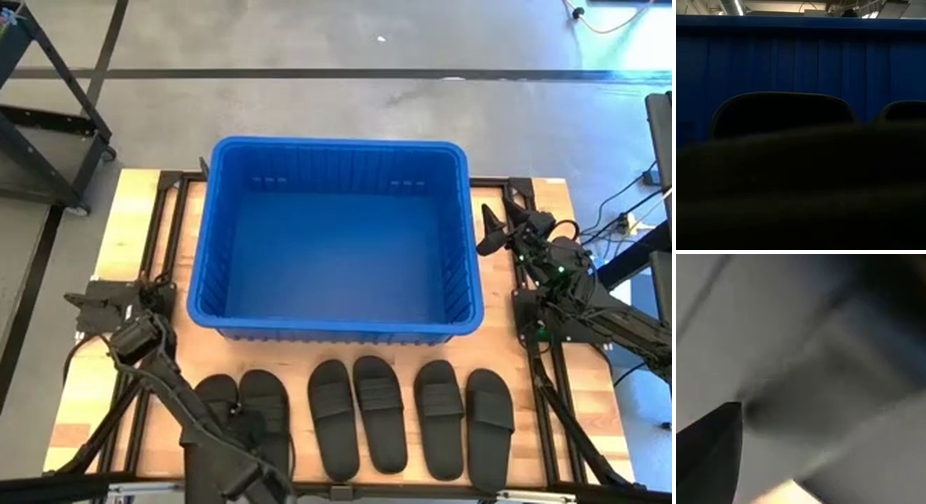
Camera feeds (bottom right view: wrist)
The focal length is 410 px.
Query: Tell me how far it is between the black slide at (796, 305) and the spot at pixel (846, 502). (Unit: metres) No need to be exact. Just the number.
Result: 0.11
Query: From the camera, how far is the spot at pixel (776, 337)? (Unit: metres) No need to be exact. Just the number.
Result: 0.10
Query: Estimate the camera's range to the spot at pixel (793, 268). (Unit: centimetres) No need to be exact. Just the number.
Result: 10
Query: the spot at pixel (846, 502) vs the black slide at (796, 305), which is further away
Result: spot at pixel (846, 502)
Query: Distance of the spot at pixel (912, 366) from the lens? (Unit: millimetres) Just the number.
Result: 93
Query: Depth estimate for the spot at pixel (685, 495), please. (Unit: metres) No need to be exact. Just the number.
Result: 0.07
